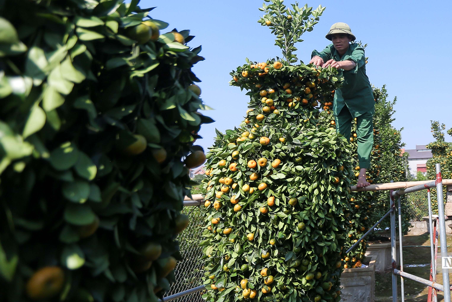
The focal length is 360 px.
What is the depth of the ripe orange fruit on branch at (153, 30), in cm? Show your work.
Endpoints: (146, 20), (157, 40)
Physical size ≈ 8.1 cm
Apparent size = √((157 − 146)² + (40 − 20)²) = 23 px
Depth = focal length × physical size ÷ apparent size = 360 × 8.1 ÷ 23 = 126.8 cm
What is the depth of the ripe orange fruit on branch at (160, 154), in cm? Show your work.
Endpoints: (159, 148), (159, 163)
Physical size ≈ 5.3 cm
Apparent size = 163 − 148 = 15 px
Depth = focal length × physical size ÷ apparent size = 360 × 5.3 ÷ 15 = 127.2 cm
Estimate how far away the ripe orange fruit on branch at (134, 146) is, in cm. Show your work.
Endpoints: (141, 135), (128, 154)
Physical size ≈ 7.5 cm
Apparent size = √((141 − 128)² + (154 − 135)²) = 23 px
Depth = focal length × physical size ÷ apparent size = 360 × 7.5 ÷ 23 = 117.4 cm
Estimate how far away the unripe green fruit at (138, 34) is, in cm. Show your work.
Endpoints: (127, 32), (151, 32)
Physical size ≈ 8.2 cm
Apparent size = 151 − 127 = 24 px
Depth = focal length × physical size ÷ apparent size = 360 × 8.2 ÷ 24 = 123.0 cm
